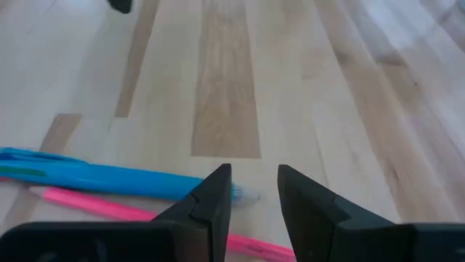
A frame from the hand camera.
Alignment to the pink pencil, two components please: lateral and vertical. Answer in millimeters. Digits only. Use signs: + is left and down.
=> [5, 40]
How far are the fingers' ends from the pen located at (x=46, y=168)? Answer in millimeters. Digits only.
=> 106
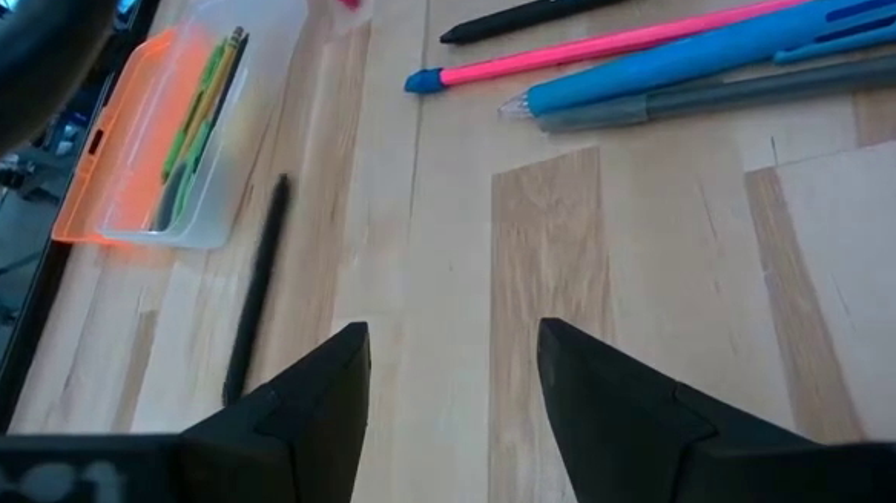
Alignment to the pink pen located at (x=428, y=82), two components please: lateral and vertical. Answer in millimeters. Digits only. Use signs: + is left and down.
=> [3, -54]
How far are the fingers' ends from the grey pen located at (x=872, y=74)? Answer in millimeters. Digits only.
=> 146
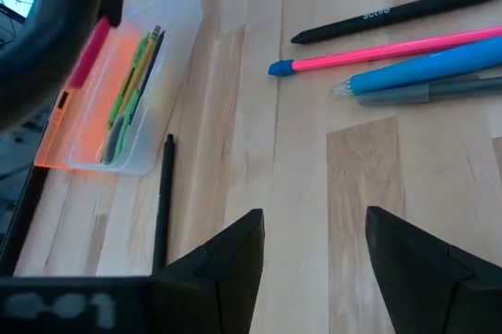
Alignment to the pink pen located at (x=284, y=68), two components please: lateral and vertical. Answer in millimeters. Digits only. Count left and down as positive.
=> [15, -50]
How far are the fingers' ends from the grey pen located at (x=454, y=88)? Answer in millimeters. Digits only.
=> 111
